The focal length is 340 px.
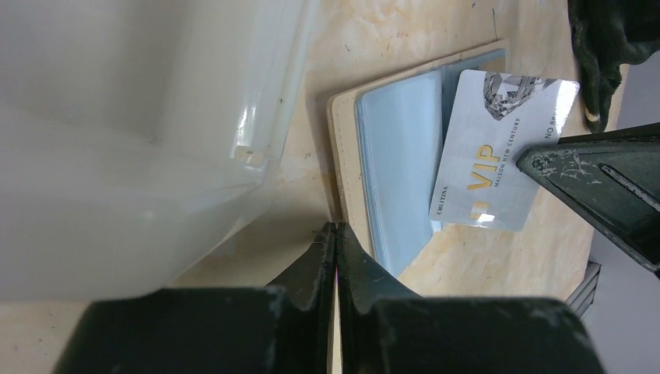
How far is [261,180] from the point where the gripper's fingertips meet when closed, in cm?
4.3

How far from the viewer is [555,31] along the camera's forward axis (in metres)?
0.267

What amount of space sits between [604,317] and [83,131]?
786 millimetres

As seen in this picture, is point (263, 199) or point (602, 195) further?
point (602, 195)

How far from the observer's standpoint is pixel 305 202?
14.1cm

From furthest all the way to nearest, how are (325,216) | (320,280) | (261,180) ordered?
(325,216)
(261,180)
(320,280)

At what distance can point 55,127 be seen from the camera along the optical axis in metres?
0.085

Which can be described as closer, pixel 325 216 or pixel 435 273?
pixel 325 216

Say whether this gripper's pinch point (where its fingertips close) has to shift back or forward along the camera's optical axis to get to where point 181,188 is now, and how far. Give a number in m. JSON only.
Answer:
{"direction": "back", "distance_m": 0.043}

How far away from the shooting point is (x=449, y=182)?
0.612 feet

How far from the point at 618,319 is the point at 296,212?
2.313 ft

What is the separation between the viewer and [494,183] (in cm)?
18.1

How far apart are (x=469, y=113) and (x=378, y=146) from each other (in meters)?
0.055

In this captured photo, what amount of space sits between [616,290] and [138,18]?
2.469 feet

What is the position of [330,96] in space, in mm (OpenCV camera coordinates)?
(-2, -37, 138)

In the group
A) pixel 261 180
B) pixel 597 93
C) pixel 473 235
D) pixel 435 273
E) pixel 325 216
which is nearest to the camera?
pixel 261 180

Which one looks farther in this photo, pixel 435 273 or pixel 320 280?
pixel 435 273

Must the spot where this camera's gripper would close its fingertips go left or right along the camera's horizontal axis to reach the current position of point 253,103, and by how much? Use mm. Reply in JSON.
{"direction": "left", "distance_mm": 28}

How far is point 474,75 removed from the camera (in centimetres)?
16.3

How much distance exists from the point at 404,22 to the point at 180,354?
16.4cm

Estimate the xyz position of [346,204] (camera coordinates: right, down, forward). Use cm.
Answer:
(0.5, 0.8, 14.8)

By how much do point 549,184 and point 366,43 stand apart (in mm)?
115

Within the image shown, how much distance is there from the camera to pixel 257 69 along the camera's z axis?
114 millimetres

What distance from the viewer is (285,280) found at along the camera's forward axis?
87 millimetres

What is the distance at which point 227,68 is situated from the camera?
0.107 meters

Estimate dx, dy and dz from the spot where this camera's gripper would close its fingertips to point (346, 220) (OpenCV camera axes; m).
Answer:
(0.005, -0.004, 0.003)

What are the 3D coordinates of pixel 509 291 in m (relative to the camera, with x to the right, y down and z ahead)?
(0.168, 0.101, 0.322)
